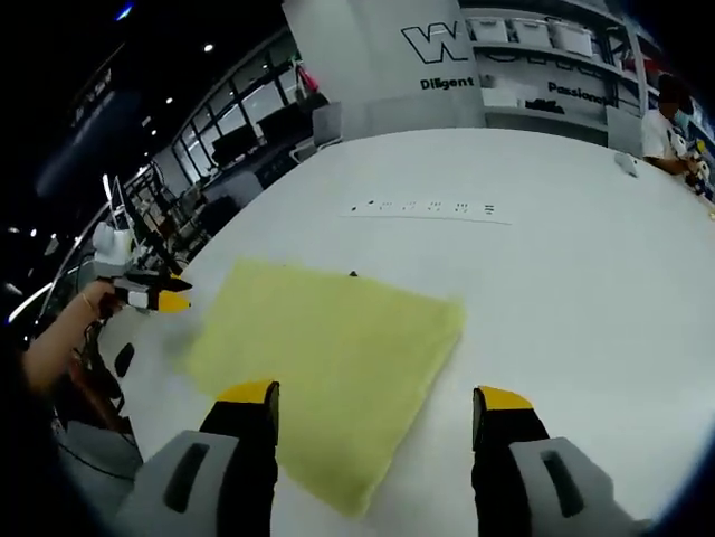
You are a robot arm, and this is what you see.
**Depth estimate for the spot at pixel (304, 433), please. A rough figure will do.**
That's 17 cm.

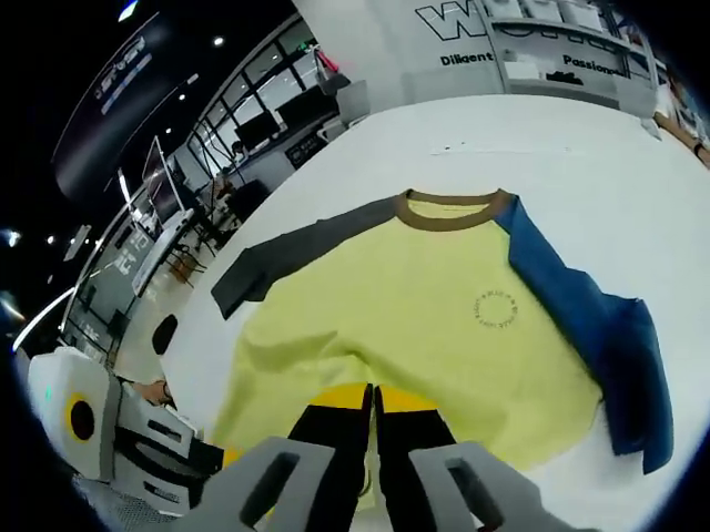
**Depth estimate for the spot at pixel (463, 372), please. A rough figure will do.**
That's 14 cm.

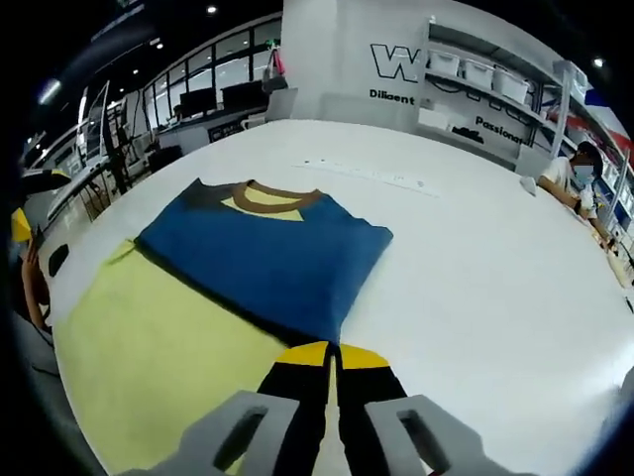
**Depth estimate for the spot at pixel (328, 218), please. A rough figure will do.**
That's 25 cm.

